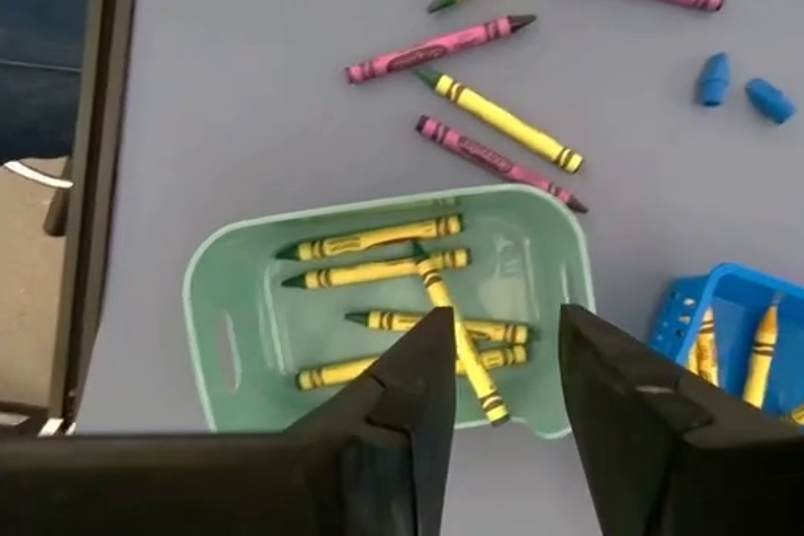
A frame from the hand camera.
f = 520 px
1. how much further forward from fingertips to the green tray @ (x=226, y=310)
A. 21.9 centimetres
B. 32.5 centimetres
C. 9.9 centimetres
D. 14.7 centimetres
C.
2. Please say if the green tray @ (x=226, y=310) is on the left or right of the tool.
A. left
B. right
A.
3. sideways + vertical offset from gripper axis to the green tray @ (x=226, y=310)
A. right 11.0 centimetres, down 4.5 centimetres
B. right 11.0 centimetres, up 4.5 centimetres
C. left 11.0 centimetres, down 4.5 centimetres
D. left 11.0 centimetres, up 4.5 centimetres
C.
